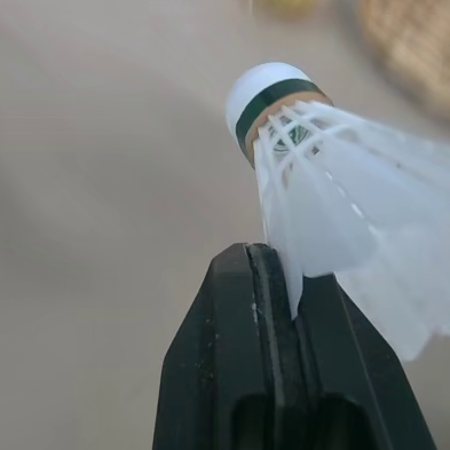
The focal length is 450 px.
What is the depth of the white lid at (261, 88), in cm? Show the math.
Real size ≈ 2.2 cm
Endpoints: (227, 116), (290, 65)
Size in the image = √((290 - 227)² + (116 - 65)²) = 81 px
Depth = focal length × real size / size in the image = 450 × 2.2 / 81 = 12.2 cm
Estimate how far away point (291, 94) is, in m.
0.112
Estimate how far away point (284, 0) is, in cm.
33.5
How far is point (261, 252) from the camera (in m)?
0.078
